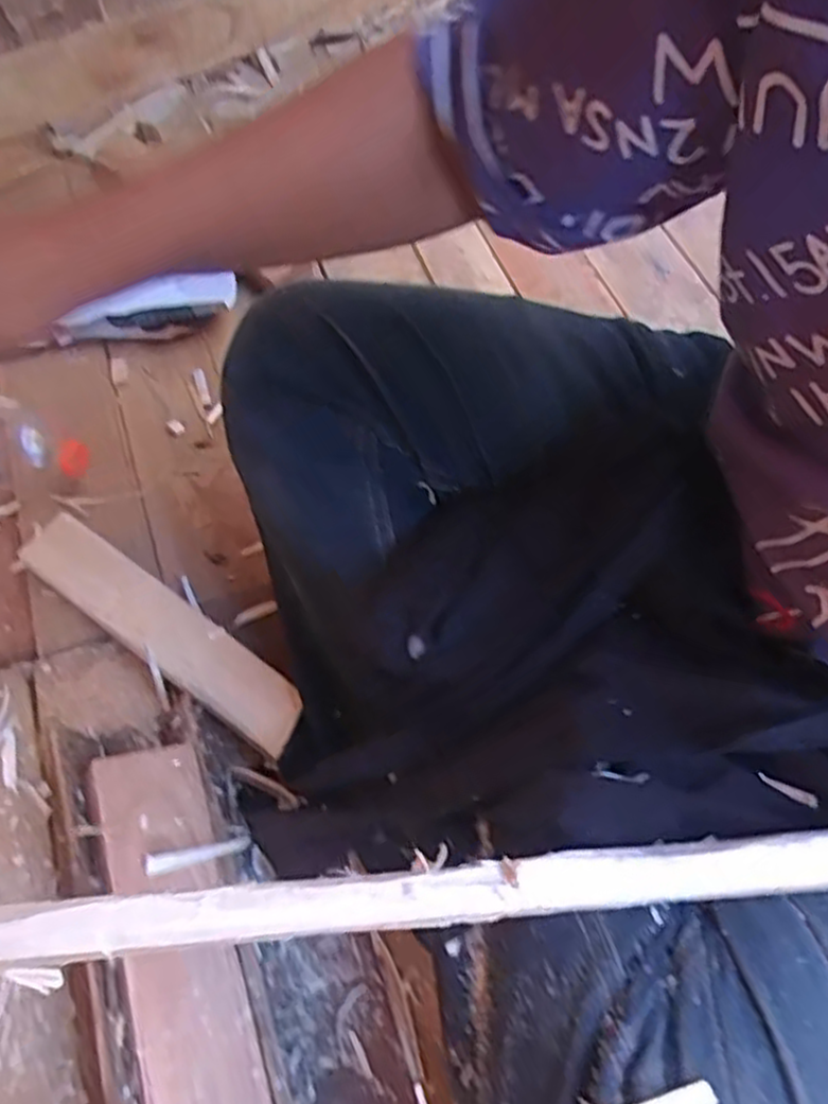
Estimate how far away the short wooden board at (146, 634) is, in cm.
55.5
